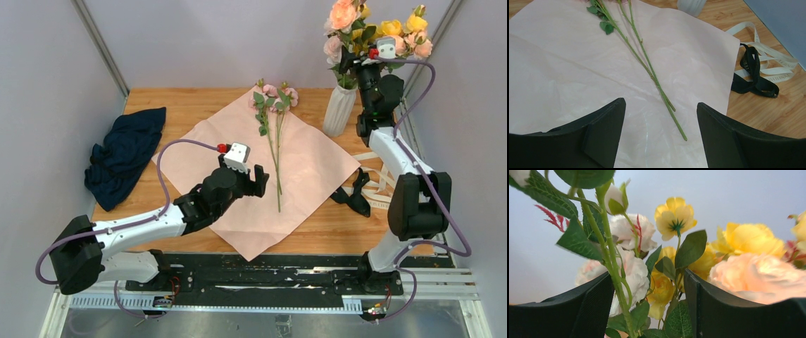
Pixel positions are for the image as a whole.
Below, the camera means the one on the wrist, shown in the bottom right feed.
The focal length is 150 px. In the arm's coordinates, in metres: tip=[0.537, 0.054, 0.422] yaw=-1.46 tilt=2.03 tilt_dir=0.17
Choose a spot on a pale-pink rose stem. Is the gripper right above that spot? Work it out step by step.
Pale-pink rose stem: at (614, 271)
Where the gripper would land: (649, 280)
Offset right in the picture ~ -0.029 m
Offset up in the picture ~ -0.023 m (as if seen from straight overhead; perspective puts the point's pixel above the landing spot)
Picture right, in the arm's axes = (cos(yaw), sin(yaw)) = (cos(-1.46), sin(-1.46)) = (0.111, -0.994)
Picture up, in the arm's axes = (-sin(yaw), cos(yaw)) = (0.994, 0.111)
Move = offset right * picture right + offset up * picture up = -0.029 * (0.111, -0.994) + (-0.023) * (0.994, 0.111) = (-0.026, 0.026) m
New position = tip + move = (0.537, 0.054) + (-0.026, 0.026) = (0.511, 0.080) m
Distance to move = sqrt((-0.026)**2 + 0.026**2) = 0.037 m
Lined up (within 0.02 m)? 0.037 >= 0.02, so no
